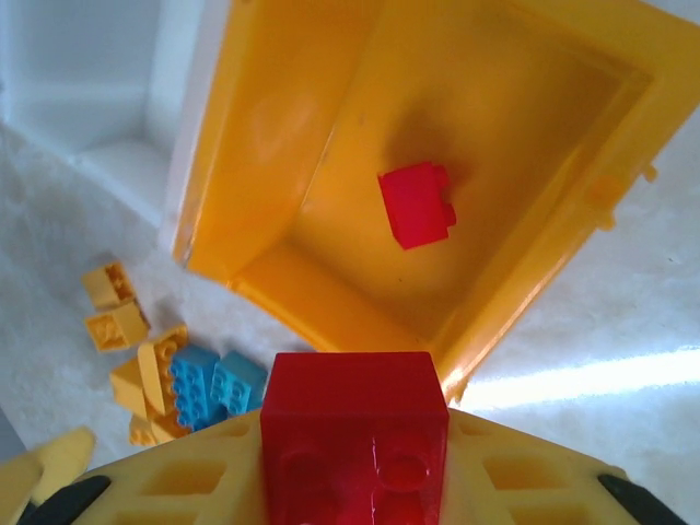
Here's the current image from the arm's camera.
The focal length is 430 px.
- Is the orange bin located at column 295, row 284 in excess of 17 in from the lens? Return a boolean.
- false
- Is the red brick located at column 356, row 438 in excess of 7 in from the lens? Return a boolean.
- false
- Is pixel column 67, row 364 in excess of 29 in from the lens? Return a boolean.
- false
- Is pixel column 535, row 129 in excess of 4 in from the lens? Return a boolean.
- true
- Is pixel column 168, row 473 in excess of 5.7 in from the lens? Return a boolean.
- false
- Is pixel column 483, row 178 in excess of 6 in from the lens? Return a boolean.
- true
